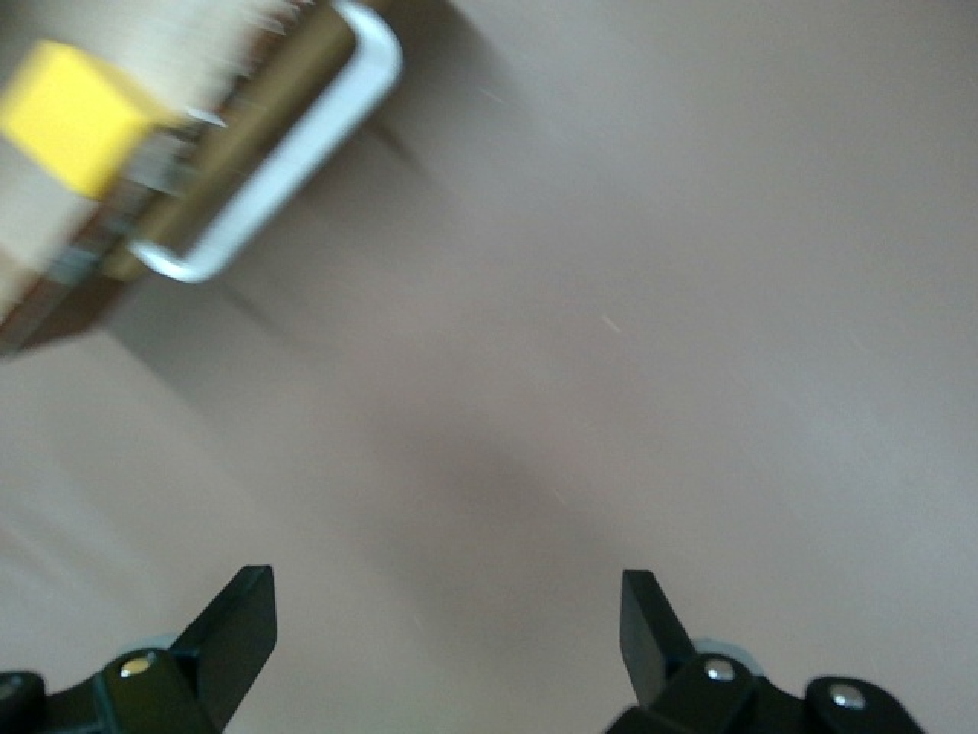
If the image were wrongly displayed as its mirror image, which way would one look from the yellow block at (72, 110) to find the handle, left or right? Answer: left
If the image were flipped vertically, which would be further left, the handle or the yellow block at (72, 110)? Answer: the yellow block
